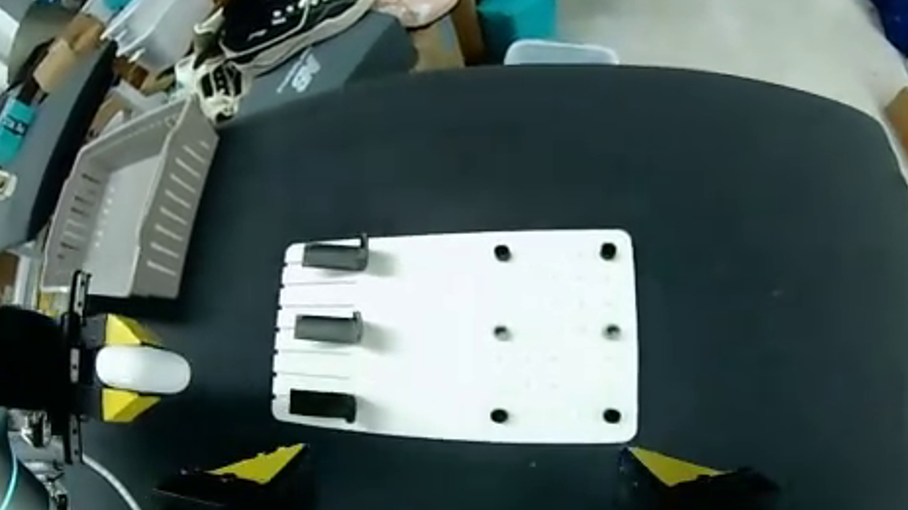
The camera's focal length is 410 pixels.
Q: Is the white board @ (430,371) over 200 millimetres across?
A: No
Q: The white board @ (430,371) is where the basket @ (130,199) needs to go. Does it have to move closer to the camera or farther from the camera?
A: Closer
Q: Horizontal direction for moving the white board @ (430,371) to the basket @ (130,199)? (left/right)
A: Left
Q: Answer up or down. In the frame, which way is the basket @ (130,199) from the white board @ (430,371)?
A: Up
